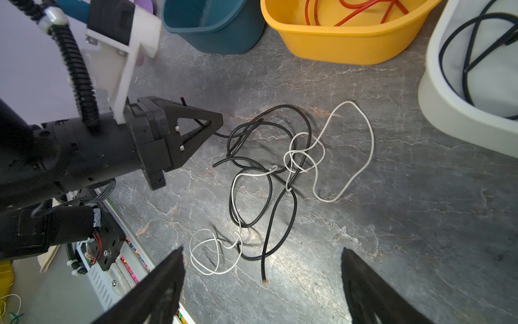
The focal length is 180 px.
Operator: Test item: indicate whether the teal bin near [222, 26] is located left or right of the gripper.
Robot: Left
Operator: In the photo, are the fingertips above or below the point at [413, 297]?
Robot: Above
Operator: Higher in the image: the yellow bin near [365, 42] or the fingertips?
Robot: The yellow bin near [365, 42]
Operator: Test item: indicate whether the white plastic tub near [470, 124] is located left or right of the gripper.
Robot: Right
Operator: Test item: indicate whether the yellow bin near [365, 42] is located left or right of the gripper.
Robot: Right
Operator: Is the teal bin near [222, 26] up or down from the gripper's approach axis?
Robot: Up
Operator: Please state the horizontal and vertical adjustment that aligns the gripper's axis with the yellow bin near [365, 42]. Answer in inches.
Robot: 3.6 inches to the right, then 3.9 inches up
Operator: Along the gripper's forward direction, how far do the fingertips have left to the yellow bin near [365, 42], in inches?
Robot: About 4.7 inches
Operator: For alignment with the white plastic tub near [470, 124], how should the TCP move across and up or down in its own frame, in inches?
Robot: 5.4 inches to the right, then 2.0 inches up
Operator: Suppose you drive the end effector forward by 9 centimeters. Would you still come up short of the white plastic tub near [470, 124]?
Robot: No
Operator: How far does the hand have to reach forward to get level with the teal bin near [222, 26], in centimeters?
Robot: About 19.8 centimeters
